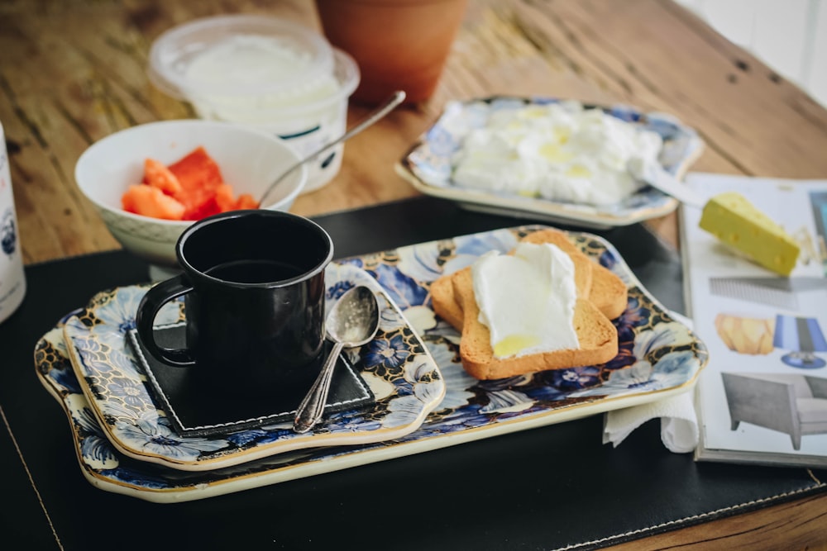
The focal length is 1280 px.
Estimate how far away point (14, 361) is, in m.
0.716
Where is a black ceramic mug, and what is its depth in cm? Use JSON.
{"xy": [246, 299], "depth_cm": 60.7}
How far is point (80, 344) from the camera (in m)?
0.647
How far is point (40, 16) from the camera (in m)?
1.149
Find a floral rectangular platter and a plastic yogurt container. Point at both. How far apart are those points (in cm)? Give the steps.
Floral rectangular platter: pixel (461, 404), depth ≈ 66.9 cm
Plastic yogurt container: pixel (261, 81), depth ≈ 90.4 cm
Difference across the image ≈ 24.5 cm
Depth difference = 90.4 - 66.9 = 23.5 cm
Distance = √(difference across the image² + depth difference²) = √(24.5² + 23.5²) = 33.9 cm
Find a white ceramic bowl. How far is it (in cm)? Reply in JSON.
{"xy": [167, 148], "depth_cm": 81.3}
